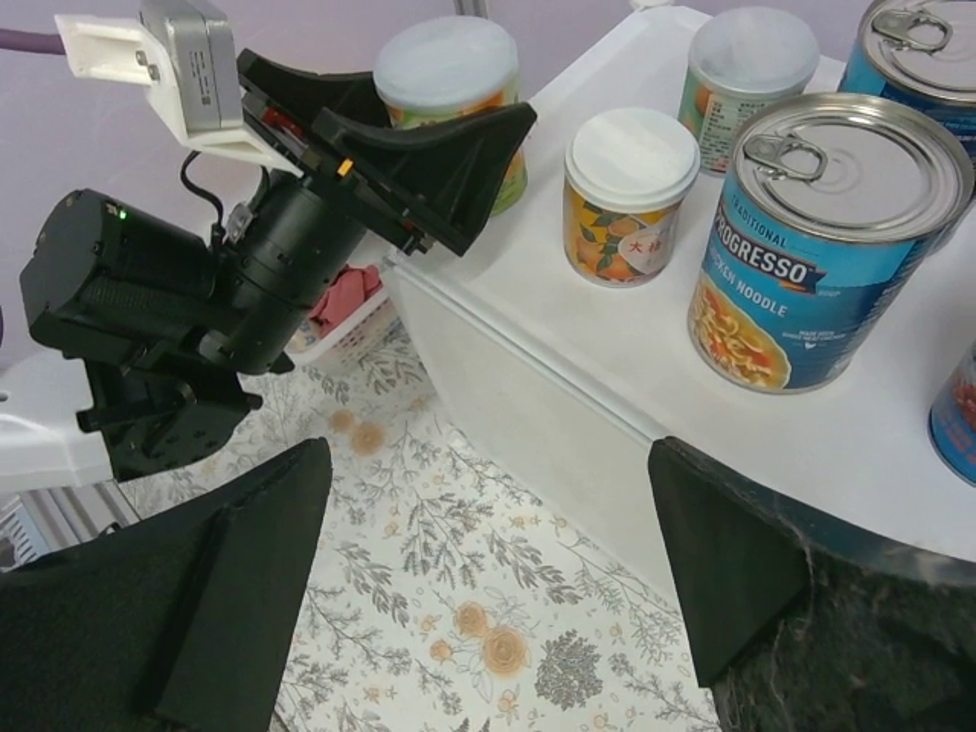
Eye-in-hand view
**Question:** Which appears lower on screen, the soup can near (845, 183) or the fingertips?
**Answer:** The fingertips.

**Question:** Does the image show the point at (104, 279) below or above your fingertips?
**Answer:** Above.

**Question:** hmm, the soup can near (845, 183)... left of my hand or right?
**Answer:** Right.

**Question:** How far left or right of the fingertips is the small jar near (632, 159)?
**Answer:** 0.068m right.

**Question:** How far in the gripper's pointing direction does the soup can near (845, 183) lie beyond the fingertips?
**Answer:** 0.116m.

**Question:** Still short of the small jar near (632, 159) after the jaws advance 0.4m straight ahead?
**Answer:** No.

